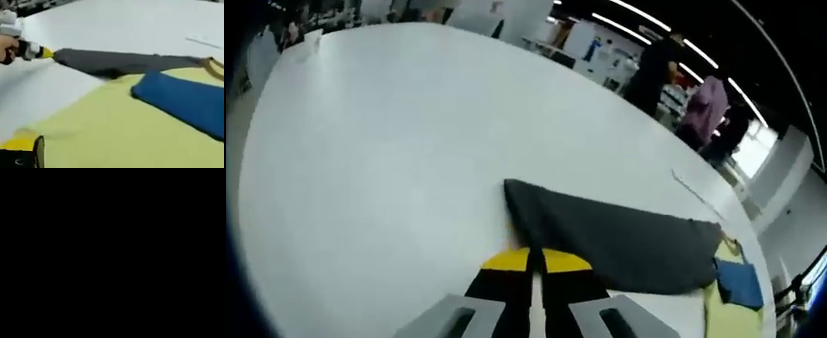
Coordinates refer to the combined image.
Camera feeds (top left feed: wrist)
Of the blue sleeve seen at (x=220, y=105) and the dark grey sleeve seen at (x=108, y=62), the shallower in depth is the blue sleeve.
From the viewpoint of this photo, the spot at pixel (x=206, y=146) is 217 mm away.
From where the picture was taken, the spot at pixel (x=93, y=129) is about 291 mm away.
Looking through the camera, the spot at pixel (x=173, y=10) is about 831 mm away.
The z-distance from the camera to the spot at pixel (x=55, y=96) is 392 mm.
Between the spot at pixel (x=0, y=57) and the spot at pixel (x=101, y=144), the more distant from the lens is the spot at pixel (x=0, y=57).
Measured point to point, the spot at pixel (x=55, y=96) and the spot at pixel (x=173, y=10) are 736 mm apart.
